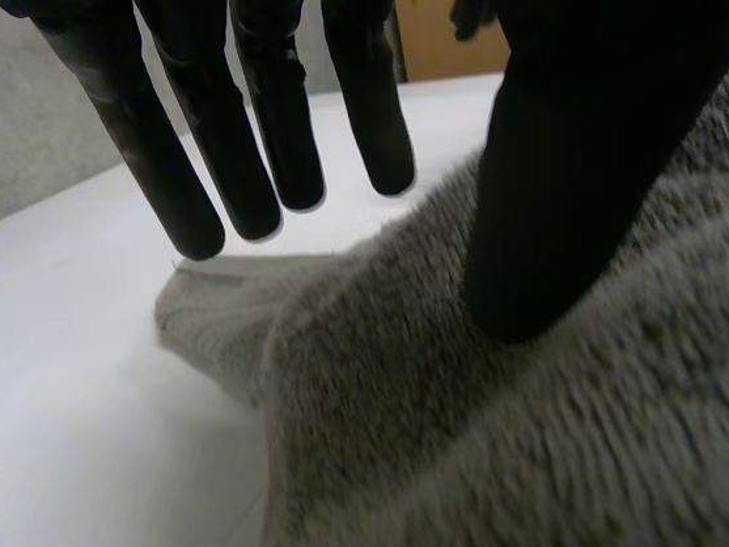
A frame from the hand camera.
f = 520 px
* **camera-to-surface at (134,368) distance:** 23.1cm
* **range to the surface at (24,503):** 17.2cm
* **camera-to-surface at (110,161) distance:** 67.4cm
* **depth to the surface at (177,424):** 19.1cm
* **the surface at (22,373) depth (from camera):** 25.0cm
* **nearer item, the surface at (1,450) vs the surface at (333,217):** the surface at (1,450)
